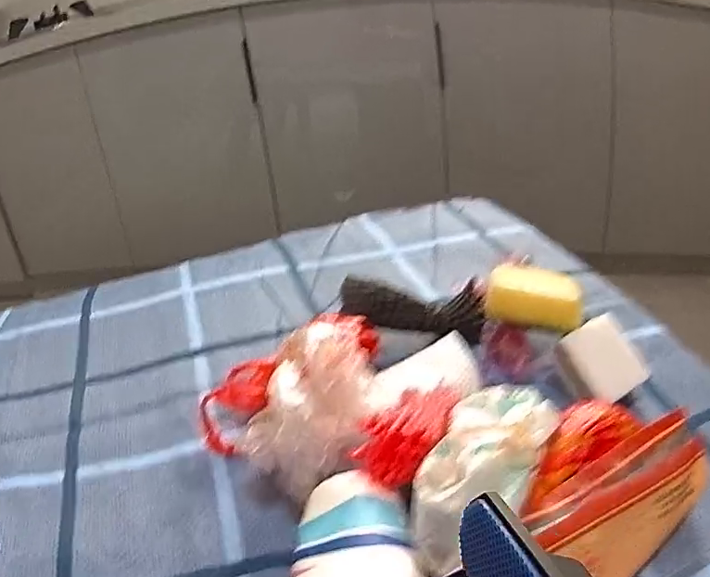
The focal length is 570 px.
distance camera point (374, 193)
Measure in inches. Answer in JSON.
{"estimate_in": 54.6}
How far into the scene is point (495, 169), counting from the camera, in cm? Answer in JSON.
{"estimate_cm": 133.6}
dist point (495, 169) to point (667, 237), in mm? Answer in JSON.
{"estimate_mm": 533}
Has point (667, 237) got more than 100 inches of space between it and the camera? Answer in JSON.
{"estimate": false}
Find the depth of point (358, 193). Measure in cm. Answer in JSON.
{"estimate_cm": 138.9}
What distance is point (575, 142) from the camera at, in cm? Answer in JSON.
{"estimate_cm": 128.4}
